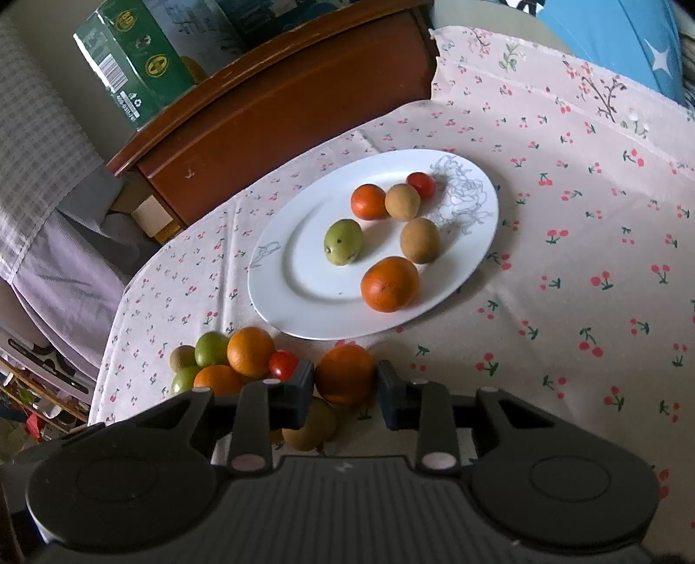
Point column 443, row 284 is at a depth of 17.6 cm.
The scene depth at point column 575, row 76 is 15.3 cm.
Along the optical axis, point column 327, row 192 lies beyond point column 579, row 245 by 14.6 cm.
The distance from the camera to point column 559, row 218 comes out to 17.6 cm.
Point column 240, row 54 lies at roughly 46.9 cm from the camera.
